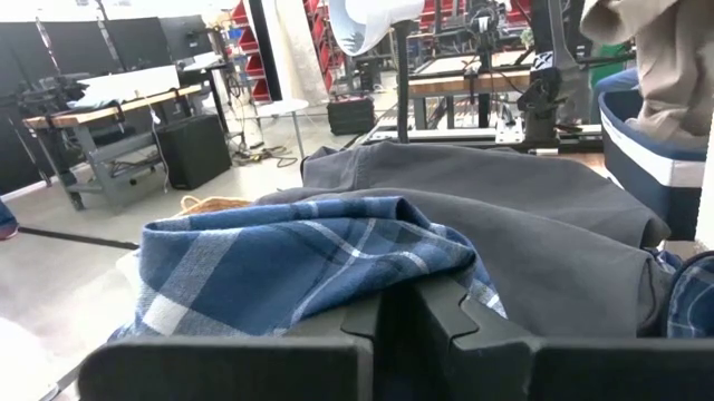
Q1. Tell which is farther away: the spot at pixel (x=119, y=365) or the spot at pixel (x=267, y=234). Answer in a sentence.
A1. Comparing the spot at pixel (x=267, y=234) and the spot at pixel (x=119, y=365), the more distant object is the spot at pixel (x=267, y=234).

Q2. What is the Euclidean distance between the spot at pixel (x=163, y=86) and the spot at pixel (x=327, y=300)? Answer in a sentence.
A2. The Euclidean distance from the spot at pixel (x=163, y=86) to the spot at pixel (x=327, y=300) measures 394.8 cm.

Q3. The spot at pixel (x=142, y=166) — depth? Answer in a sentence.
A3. The spot at pixel (x=142, y=166) has a depth from the camera of 332.2 cm.

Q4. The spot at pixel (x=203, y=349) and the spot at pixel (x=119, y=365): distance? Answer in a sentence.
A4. The real-world distance between the spot at pixel (x=203, y=349) and the spot at pixel (x=119, y=365) is approximately 0.8 cm.

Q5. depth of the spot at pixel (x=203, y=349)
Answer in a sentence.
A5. The spot at pixel (x=203, y=349) lies at roughly 3.5 cm from the camera.

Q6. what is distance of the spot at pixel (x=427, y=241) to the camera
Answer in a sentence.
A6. Measured from the camera, the spot at pixel (x=427, y=241) is 9.4 cm away.

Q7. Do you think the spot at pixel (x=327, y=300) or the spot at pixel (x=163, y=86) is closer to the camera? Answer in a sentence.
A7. Of the spot at pixel (x=327, y=300) and the spot at pixel (x=163, y=86), the lower depth value goes to the spot at pixel (x=327, y=300).

